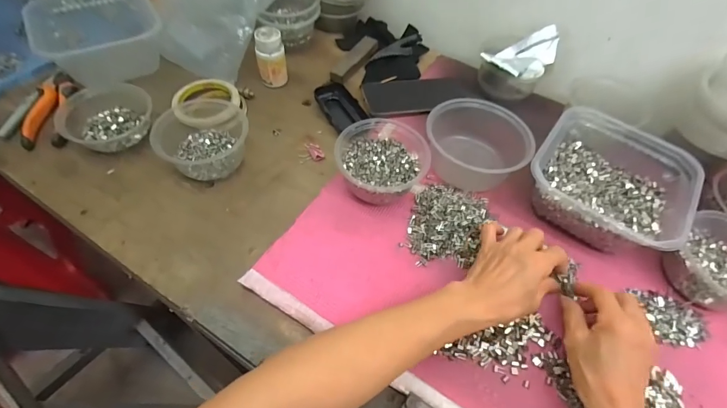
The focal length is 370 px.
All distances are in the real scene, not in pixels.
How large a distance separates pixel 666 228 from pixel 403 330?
1.070ft

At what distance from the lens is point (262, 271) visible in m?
0.412

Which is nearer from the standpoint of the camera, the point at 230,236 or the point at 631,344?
the point at 631,344

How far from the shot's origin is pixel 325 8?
0.650 metres

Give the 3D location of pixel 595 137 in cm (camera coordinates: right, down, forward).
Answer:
(36.1, -10.3, 57.6)

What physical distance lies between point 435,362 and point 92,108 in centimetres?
57.7

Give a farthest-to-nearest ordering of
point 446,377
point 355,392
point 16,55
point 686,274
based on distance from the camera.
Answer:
point 16,55 > point 686,274 > point 446,377 > point 355,392

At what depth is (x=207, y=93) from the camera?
1.920 feet

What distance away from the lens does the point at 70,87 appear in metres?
0.549

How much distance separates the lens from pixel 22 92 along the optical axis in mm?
568

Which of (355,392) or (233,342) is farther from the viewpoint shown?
(233,342)

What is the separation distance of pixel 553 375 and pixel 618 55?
1.561 ft

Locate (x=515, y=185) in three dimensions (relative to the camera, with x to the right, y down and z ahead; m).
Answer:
(0.203, -0.025, 0.494)

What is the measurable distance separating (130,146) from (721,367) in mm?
743

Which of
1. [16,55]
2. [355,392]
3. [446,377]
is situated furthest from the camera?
[16,55]

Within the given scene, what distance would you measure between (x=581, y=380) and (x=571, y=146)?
1.029 feet

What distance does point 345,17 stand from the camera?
67.1 cm

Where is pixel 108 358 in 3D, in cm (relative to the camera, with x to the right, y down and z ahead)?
(-64.3, 39.1, 93.5)

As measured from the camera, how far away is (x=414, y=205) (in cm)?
48.3

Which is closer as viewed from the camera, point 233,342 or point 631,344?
point 631,344

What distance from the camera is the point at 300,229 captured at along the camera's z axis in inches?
17.54

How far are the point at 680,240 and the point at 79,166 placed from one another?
713mm

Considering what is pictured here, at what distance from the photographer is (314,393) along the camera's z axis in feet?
0.927
